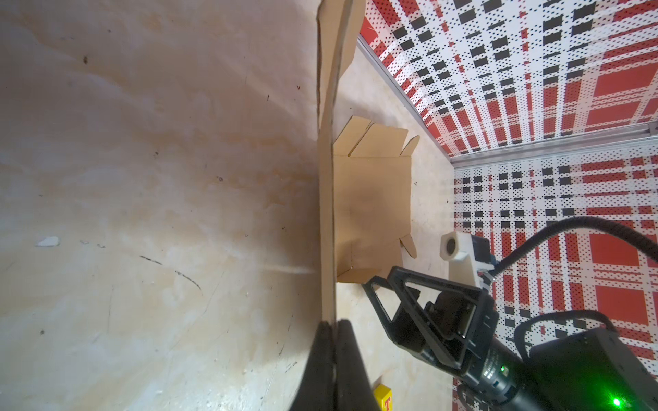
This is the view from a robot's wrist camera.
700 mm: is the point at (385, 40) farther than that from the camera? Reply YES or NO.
NO
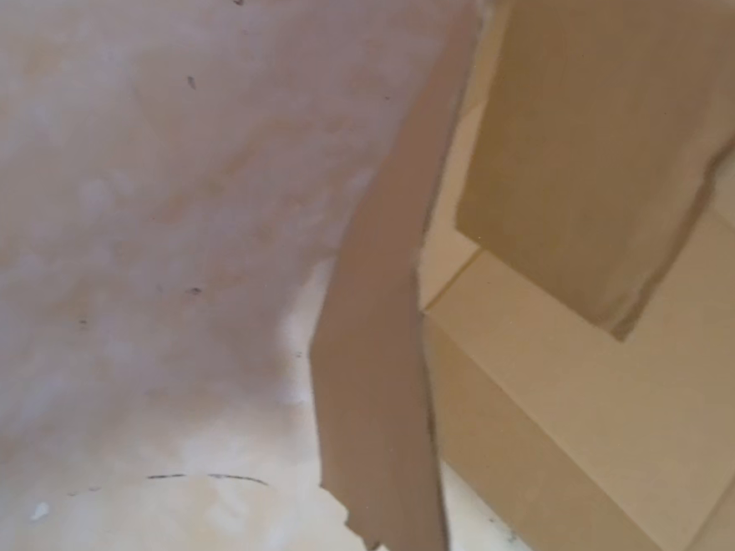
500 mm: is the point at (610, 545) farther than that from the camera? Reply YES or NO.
NO
